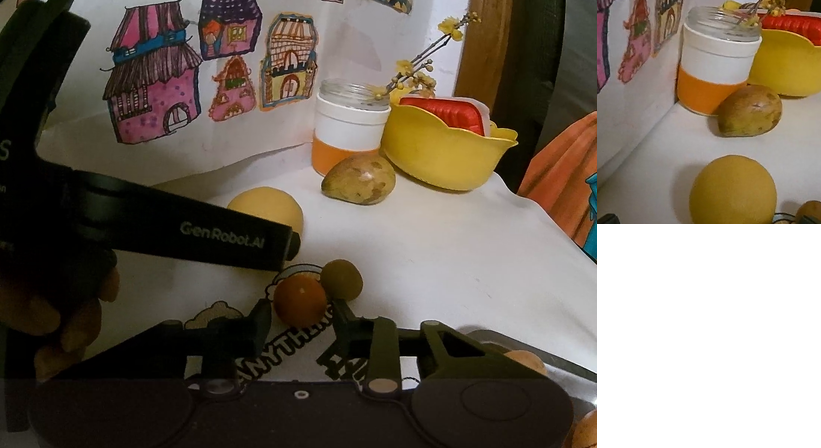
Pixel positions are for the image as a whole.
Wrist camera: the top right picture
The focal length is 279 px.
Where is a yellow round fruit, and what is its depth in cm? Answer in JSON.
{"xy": [733, 201], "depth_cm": 15.4}
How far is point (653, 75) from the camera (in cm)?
22.2
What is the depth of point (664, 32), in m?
0.216
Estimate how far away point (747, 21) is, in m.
0.273
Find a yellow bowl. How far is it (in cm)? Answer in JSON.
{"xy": [796, 66], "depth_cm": 31.9}
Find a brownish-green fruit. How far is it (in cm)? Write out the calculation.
Pixel: (750, 111)
Opposite edges: (715, 111), (782, 110)
Size in pixels = sqrt((782 - 715)**2 + (111 - 110)**2) = 67 px
Physical size ~ 6.7 cm
Depth = focal length * physical size / size in pixels = 279 * 6.7 / 67 = 27.9 cm
